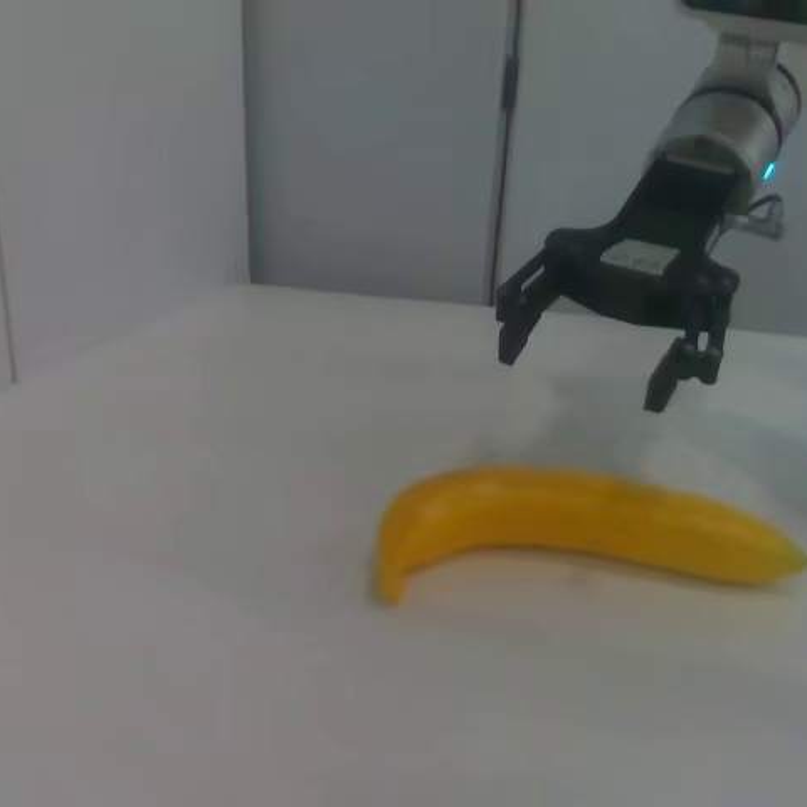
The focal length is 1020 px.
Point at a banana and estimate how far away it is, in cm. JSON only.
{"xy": [565, 511], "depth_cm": 46.3}
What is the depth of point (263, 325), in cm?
84.4
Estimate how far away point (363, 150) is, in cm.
92.4
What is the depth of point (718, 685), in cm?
37.9
